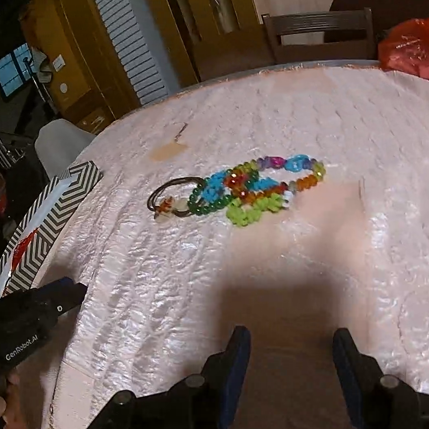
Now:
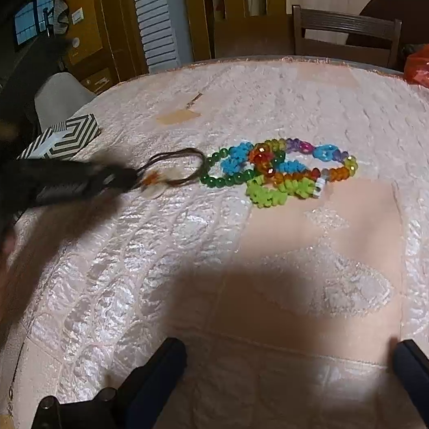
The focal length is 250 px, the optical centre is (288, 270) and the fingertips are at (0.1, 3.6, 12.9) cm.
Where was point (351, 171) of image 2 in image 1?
[319, 177]
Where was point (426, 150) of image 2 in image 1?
[398, 138]
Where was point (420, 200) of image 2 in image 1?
[387, 191]
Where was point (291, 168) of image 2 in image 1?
[264, 186]
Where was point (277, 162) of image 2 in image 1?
[251, 182]
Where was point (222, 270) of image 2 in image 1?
[211, 285]
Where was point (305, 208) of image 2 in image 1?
[277, 220]
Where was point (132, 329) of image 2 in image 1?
[145, 343]
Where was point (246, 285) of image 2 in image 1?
[230, 296]
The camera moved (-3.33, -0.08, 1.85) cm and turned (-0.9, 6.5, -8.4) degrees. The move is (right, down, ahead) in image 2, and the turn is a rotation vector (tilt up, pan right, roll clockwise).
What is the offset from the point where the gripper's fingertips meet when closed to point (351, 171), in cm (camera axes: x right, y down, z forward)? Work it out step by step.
In image 1: (319, 177)
Lens distortion: significant, but it mostly cancels in the depth
Without the rotation = (319, 177) rotated by (0.9, -6.5, 8.4) degrees = (304, 177)
Parallax in x = 304 − 351 = -47 px
Pixels from centre = 304 − 288 = 16 px
Depth = (focal length × move right − pixels from centre × move ahead) / parallax = (250 × (-3.33) − 16 × 1.85) / (-47) = (-832.5 − 29.6) / (-47) = -862.1 / (-47) = 18.3 cm
Right of the camera ≈ 5.0 cm
Down from the camera ≈ -7.8 cm
Offset = (right, down, depth) − fingertips = (5.0, -7.8, 18.3) − (0.1, 3.6, 12.9) = (4.9, -11.4, 5.4) cm
Would the fingertips close on that exact spot? no
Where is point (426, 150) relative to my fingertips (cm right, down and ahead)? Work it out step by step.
In image 1: (398, 138)
Lens distortion: too large to triangulate
Estimated depth ≈ 20.5 cm
Right of the camera ≈ 14.0 cm
Down from the camera ≈ -12.2 cm
Offset = (right, down, depth) − fingertips = (14.0, -12.2, 20.5) − (0.1, 3.6, 12.9) = (13.9, -15.8, 7.6) cm
Would the fingertips close on that exact spot? no
